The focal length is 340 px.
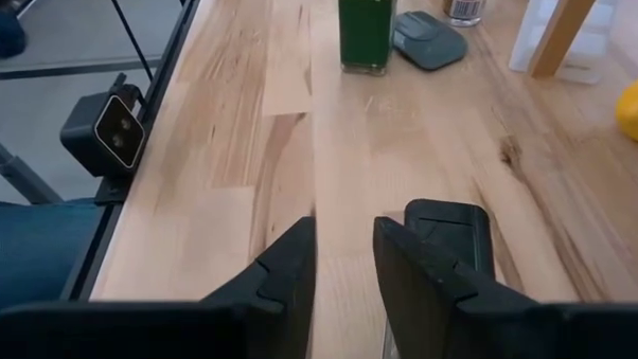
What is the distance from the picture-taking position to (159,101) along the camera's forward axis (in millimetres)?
321

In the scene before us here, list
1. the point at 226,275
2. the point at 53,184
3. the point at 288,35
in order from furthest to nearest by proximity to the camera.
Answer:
1. the point at 53,184
2. the point at 288,35
3. the point at 226,275

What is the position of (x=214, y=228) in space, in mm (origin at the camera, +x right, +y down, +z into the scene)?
(-72, 34, 237)

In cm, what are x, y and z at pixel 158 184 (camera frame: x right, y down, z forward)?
(-12.3, 0.4, 26.1)

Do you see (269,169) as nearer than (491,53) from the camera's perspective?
Yes

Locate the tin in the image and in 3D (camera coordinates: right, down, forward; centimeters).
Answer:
[455,234], at (5.0, 2.0, 12.8)

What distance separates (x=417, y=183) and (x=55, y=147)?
180.2 cm

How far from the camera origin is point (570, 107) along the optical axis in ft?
0.89

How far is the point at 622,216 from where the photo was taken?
21.5 cm

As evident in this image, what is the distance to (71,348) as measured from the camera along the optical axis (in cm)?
3.5

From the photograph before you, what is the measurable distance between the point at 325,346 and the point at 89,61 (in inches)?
91.37

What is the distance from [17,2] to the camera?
7.767ft

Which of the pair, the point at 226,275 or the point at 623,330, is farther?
the point at 226,275

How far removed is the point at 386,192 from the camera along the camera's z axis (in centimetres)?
24.3

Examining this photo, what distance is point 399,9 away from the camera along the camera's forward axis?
15.08 inches

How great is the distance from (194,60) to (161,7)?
7.430 feet

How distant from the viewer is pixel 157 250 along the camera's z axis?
0.757ft
